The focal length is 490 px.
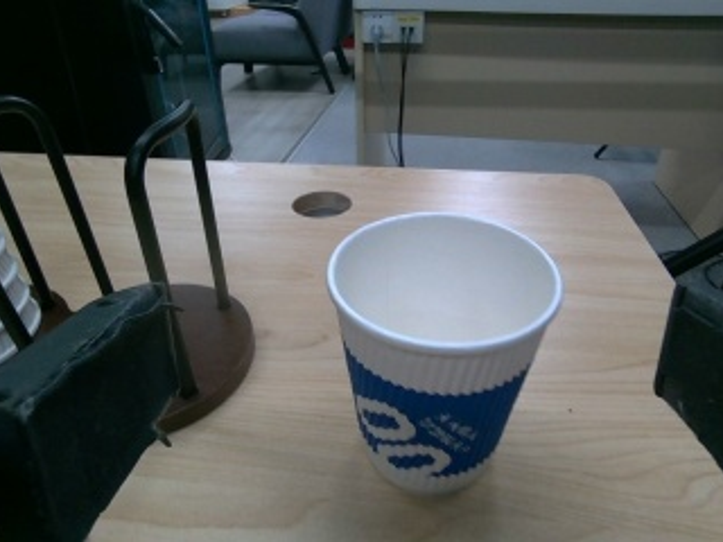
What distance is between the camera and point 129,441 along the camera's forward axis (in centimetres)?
7.5

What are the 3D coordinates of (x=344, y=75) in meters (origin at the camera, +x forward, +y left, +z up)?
(3.502, 0.118, 1.396)

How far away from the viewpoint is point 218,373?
0.237 meters

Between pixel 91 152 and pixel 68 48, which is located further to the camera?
pixel 91 152

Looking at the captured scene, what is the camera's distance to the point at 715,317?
7.2 cm

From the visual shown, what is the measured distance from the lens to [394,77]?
4.711ft

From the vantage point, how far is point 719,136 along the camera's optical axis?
138.9 centimetres

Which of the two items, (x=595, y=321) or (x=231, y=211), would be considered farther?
(x=231, y=211)

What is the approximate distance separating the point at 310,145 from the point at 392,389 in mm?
2310

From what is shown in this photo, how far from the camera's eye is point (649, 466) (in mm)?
203

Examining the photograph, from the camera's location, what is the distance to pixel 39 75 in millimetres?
1245

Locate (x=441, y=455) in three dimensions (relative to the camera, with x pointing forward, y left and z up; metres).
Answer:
(0.174, -0.029, -0.065)

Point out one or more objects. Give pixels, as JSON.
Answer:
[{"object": "blue band", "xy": [439, 418]}]

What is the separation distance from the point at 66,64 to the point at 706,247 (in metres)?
1.642

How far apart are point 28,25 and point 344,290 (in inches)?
54.90

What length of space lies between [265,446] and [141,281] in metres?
0.164

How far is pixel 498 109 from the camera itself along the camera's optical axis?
1447 mm

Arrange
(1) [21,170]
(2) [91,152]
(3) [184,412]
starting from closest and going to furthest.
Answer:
1. (3) [184,412]
2. (1) [21,170]
3. (2) [91,152]
